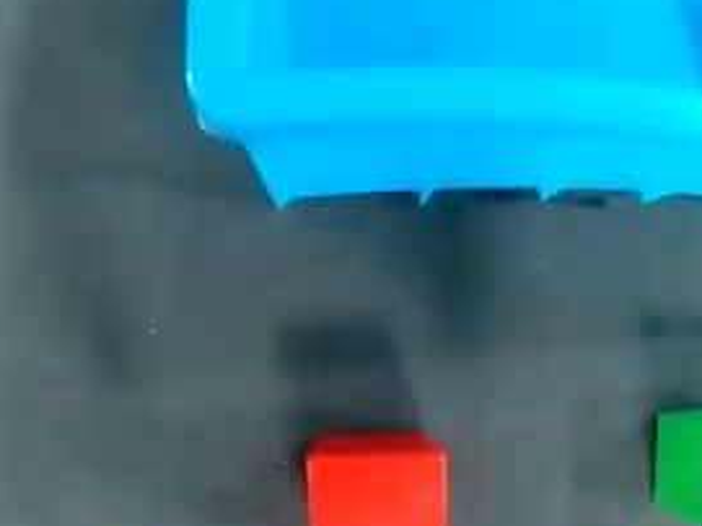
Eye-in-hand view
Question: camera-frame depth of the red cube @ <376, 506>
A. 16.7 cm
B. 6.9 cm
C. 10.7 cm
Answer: C. 10.7 cm

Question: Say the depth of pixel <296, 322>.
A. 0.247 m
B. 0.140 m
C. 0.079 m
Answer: B. 0.140 m

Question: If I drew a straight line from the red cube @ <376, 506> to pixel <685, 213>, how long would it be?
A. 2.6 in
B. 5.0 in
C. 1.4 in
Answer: B. 5.0 in

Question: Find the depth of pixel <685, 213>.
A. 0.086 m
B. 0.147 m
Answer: B. 0.147 m

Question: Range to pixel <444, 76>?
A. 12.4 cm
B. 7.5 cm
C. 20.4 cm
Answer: B. 7.5 cm

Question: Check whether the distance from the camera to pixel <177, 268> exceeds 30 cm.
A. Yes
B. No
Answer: B. No

